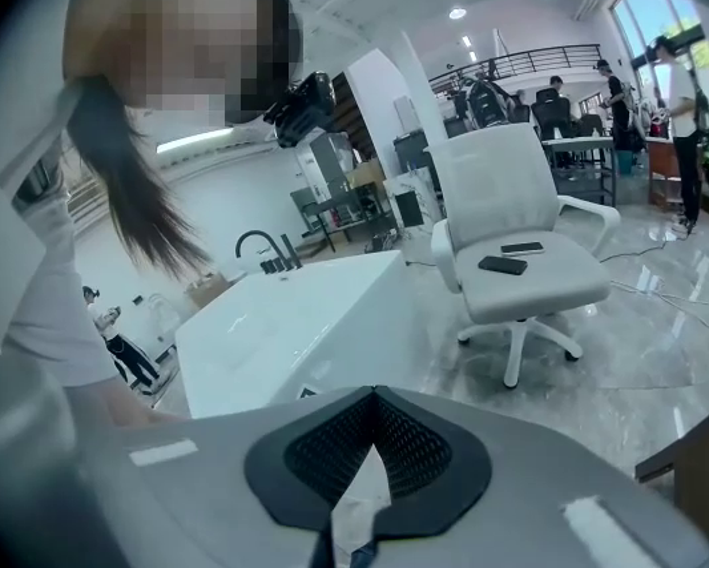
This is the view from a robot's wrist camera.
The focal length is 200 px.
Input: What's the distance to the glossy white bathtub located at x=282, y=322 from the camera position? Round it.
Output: 2 feet
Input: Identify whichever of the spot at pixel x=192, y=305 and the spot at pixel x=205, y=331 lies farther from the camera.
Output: the spot at pixel x=192, y=305
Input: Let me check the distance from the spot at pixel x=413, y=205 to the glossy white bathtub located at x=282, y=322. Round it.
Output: 7 feet
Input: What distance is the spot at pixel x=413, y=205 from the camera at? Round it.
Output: 7 feet
